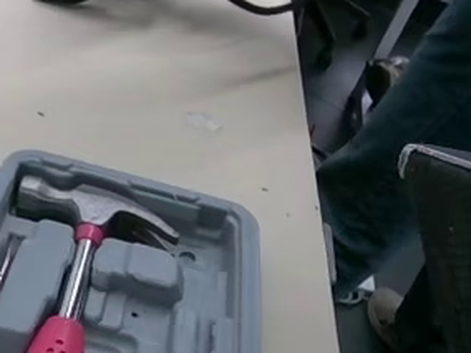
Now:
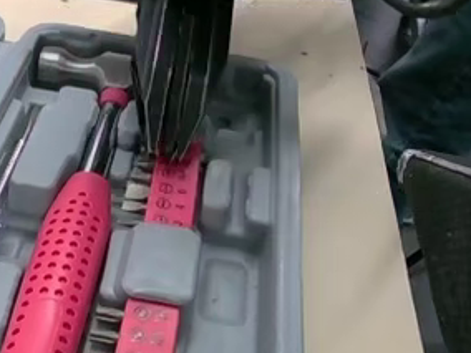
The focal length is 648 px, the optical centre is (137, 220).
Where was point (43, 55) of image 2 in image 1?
[23, 184]
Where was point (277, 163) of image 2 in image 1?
[240, 310]
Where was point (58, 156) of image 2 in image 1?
[36, 298]
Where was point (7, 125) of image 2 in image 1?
out of view
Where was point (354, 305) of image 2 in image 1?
out of view
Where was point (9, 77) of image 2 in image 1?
out of view
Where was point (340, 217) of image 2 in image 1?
out of view
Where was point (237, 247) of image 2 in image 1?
out of view
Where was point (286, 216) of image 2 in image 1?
out of view
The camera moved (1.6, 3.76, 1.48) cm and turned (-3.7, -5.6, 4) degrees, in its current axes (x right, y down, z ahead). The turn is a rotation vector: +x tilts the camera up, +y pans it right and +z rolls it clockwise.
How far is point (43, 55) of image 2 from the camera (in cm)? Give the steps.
Same point in image 1: (23, 184)
Lens distortion: small
Without the rotation = (23, 184) rotated by (3.7, 5.6, -4) degrees = (83, 148)
Parallax in y = 148 − 55 = 93 px
Pixels from centre = 148 − 220 = -72 px
Depth = (focal length × move down − pixels from centre × move ahead) / parallax = (648 × 3.76 − (-72) × 1.48) / 93 = (2436.48 − (-106.56)) / 93 = 2543.04 / 93 = 27.3 cm
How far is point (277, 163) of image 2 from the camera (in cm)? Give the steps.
Same point in image 1: (240, 310)
Lens distortion: small
Without the rotation = (240, 310) rotated by (3.7, 5.6, -4) degrees = (310, 259)
Parallax in y = 259 − 163 = 96 px
Pixels from centre = 259 − 220 = 39 px
Depth = (focal length × move down − pixels from centre × move ahead) / parallax = (648 × 3.76 − 39 × 1.48) / 96 = (2436.48 − 57.72) / 96 = 2378.76 / 96 = 24.8 cm
